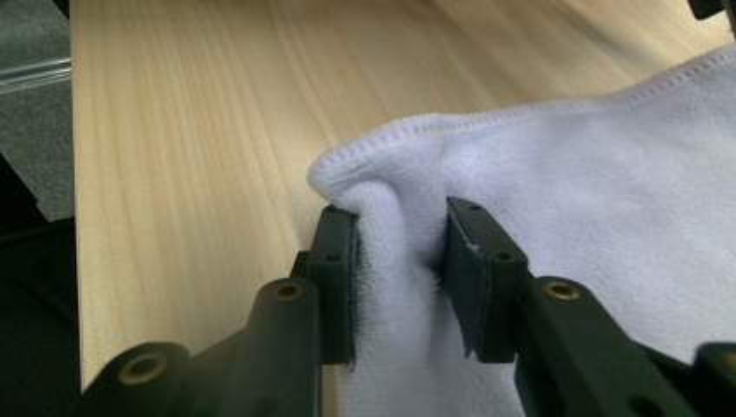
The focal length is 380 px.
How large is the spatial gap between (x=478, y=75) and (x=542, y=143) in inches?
2.03

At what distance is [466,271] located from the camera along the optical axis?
0.264ft

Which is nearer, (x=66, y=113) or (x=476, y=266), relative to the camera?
(x=476, y=266)

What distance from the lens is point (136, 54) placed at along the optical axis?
0.15m

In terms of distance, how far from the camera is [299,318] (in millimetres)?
60

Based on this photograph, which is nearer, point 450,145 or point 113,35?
point 450,145

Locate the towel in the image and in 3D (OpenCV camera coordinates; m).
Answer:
(592, 174), at (0.072, -0.011, 0.120)

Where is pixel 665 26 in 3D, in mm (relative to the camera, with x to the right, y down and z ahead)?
(152, -92, 191)

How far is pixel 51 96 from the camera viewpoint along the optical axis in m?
1.04

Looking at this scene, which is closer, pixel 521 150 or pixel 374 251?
pixel 374 251

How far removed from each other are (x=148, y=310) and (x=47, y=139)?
117.7 centimetres

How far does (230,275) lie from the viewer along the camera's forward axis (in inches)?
4.32

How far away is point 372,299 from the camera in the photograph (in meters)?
0.08

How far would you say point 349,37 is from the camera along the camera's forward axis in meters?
0.17

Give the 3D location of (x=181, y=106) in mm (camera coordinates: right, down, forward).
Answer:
(-70, -38, 141)

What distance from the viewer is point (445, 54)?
0.17 meters

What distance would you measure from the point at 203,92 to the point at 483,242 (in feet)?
0.40

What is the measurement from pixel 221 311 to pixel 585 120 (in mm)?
138
